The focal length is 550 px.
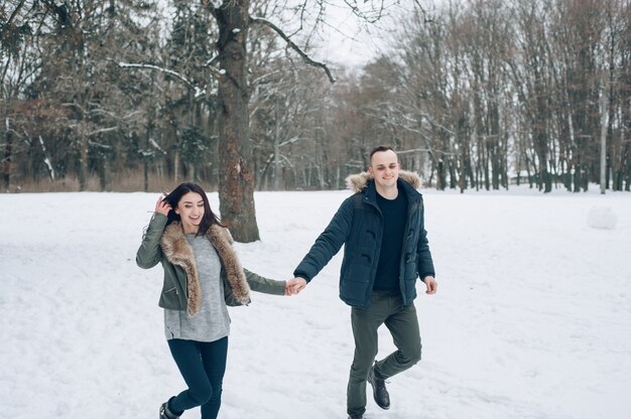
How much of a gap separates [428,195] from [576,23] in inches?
563

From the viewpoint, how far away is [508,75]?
3956 cm

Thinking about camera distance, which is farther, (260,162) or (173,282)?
(260,162)

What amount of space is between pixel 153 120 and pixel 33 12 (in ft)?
88.0

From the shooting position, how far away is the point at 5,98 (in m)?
35.1

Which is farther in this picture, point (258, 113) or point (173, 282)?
point (258, 113)

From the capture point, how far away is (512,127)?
42.4m

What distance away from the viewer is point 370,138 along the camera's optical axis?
52.6m

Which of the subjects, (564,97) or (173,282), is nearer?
(173,282)

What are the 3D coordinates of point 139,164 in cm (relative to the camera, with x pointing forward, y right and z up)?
(4269, -1355, 345)

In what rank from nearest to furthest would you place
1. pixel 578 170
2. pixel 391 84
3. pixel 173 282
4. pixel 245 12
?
pixel 173 282, pixel 245 12, pixel 578 170, pixel 391 84

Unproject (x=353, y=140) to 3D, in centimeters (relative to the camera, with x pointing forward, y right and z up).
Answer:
(5688, 388, 708)

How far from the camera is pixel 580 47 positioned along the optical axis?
34125 mm

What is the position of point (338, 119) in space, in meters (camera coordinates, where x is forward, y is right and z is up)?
(53.03, 2.17, 8.63)

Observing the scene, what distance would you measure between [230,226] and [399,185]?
8.49m

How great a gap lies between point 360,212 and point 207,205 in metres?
1.11

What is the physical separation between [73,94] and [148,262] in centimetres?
3456

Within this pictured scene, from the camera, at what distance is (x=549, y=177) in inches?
1511

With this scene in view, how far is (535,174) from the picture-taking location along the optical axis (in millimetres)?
44781

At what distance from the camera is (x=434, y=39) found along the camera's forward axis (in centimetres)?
4119

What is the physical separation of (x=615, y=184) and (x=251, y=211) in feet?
106

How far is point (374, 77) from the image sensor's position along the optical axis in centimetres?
4472

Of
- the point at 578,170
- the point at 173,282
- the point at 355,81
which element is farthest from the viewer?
the point at 355,81
